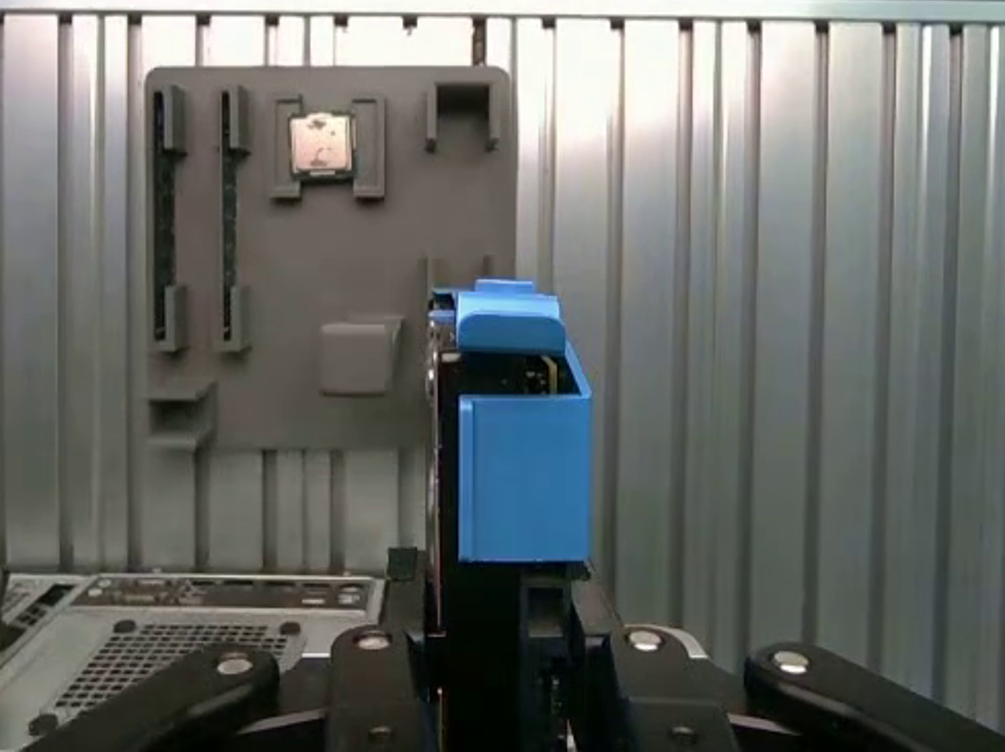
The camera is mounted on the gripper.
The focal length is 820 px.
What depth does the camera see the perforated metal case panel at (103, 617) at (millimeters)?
~411 mm
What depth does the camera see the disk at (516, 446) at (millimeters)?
~121 mm
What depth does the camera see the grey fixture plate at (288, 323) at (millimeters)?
~464 mm
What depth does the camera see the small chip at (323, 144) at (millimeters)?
~450 mm
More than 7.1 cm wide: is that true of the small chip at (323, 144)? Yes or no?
No
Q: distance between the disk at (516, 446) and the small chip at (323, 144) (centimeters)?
~35.2 cm
